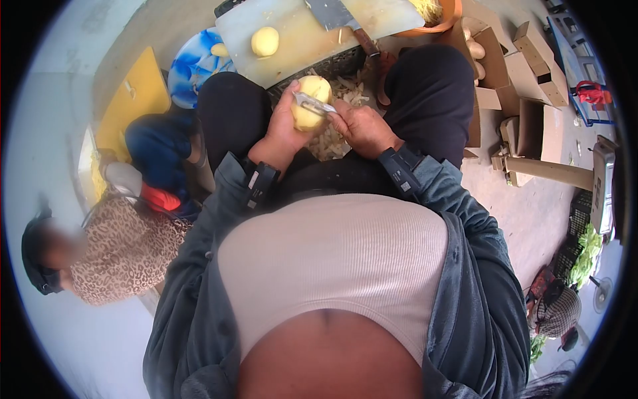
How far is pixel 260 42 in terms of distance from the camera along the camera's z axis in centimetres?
39.2

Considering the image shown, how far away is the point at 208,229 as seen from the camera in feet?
0.879

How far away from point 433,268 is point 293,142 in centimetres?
27.0

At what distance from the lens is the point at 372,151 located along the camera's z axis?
11.42 inches

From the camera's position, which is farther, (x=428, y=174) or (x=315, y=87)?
(x=315, y=87)

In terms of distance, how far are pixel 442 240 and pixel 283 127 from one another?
10.66 inches

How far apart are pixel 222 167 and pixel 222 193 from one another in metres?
0.042

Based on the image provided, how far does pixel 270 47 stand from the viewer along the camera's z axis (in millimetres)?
407

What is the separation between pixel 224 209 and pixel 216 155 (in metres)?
0.117

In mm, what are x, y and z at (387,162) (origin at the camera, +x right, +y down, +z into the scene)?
(93, -41, 253)

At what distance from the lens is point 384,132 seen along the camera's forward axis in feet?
0.948

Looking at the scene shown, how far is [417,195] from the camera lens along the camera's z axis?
0.888 ft

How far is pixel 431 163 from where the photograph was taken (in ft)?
0.907

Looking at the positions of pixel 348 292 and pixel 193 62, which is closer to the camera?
pixel 348 292

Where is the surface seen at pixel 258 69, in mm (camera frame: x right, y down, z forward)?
(-154, -331, 456)

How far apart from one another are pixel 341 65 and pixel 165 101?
599mm

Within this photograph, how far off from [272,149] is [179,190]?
418 millimetres

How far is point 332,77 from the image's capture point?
0.642 metres

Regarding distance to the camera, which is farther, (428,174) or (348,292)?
(428,174)

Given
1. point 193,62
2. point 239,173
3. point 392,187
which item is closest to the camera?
point 392,187

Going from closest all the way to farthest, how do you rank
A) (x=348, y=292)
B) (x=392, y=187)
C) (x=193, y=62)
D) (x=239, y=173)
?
(x=348, y=292) < (x=392, y=187) < (x=239, y=173) < (x=193, y=62)

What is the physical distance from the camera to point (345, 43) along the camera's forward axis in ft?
1.374

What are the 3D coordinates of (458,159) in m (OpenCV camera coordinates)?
(0.258, -0.062, 0.300)
